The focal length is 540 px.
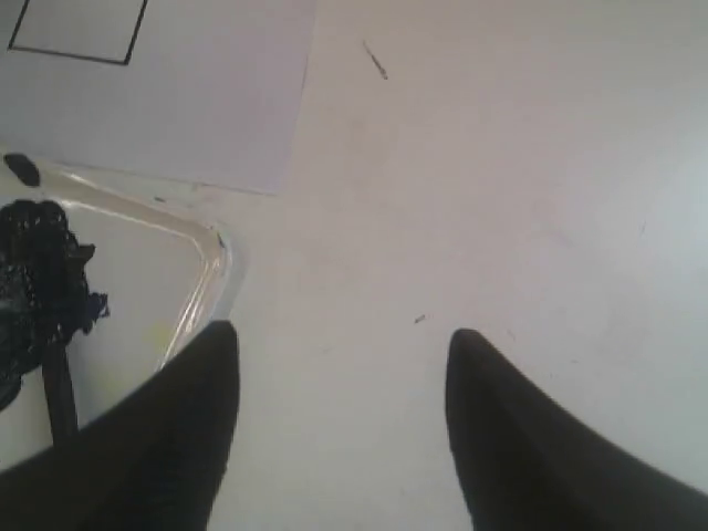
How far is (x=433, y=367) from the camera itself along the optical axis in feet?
1.069

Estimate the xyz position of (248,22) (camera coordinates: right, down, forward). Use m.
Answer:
(-0.077, -0.163, 0.408)

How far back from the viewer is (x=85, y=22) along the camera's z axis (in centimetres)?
40.6

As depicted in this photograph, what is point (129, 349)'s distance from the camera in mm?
328

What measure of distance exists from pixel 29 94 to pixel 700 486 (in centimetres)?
49.6

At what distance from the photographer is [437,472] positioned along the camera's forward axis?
0.308 m

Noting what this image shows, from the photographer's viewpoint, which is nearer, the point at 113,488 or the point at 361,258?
the point at 113,488

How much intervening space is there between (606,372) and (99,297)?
0.313 m

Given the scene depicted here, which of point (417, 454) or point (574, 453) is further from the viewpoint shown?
point (417, 454)

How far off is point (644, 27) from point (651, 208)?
149 mm

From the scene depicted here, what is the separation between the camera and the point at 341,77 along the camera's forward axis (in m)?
0.393

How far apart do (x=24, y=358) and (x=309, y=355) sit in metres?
0.167

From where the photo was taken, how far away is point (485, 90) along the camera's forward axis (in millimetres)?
393

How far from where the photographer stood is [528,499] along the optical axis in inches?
2.95

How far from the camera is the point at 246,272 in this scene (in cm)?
34.3

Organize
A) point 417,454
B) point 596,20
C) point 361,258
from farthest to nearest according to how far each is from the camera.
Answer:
point 596,20
point 361,258
point 417,454

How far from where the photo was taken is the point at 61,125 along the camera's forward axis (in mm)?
377

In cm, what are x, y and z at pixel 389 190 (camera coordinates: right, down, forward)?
(2.5, -3.4, 36.3)

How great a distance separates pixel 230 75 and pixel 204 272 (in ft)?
0.480

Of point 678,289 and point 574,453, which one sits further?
point 678,289

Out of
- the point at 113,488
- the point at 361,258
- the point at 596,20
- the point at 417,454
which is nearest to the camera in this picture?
the point at 113,488

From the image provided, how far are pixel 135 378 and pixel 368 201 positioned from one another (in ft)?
0.587

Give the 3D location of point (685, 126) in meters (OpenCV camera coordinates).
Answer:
(0.235, -0.081, 0.389)
